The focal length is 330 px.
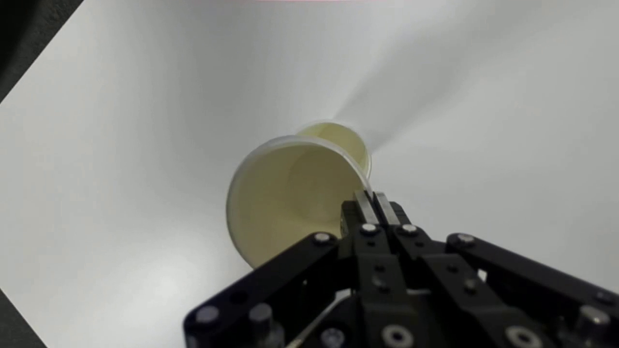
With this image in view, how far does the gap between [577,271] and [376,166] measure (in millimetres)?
233

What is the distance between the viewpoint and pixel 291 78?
0.369 metres

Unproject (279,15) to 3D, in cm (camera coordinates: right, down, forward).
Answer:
(-2.7, -17.0, 35.5)

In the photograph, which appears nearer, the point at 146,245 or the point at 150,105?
the point at 150,105

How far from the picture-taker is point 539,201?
33.9 centimetres

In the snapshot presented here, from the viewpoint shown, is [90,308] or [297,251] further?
[90,308]

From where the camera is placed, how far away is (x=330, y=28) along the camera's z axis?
346mm

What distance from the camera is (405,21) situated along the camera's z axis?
32.7cm

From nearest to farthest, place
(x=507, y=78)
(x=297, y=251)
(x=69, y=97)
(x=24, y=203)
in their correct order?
(x=297, y=251)
(x=507, y=78)
(x=69, y=97)
(x=24, y=203)

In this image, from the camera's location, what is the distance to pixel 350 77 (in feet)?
1.158

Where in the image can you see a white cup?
[295, 198]

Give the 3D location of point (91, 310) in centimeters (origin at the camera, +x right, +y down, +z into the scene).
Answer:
(-34.9, 22.5, 54.3)

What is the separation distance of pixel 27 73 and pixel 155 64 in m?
0.203

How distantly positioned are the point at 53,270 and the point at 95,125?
0.272 meters

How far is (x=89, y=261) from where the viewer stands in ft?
1.692

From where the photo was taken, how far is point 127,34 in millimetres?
403

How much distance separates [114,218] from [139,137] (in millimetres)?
134

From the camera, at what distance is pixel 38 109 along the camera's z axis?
0.465m
